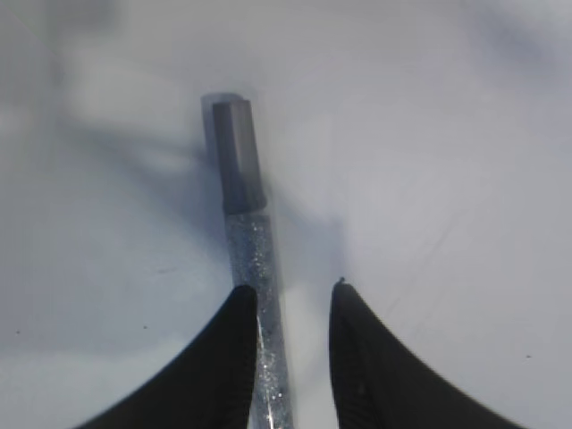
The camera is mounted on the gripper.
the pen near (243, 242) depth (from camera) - 0.137 m
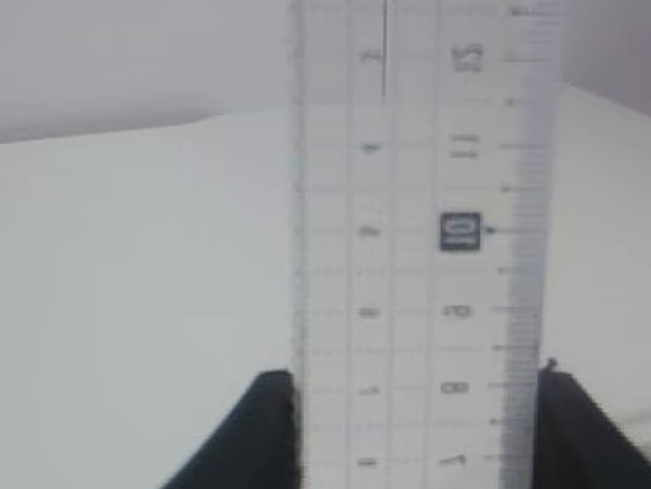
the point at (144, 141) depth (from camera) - 0.784 m
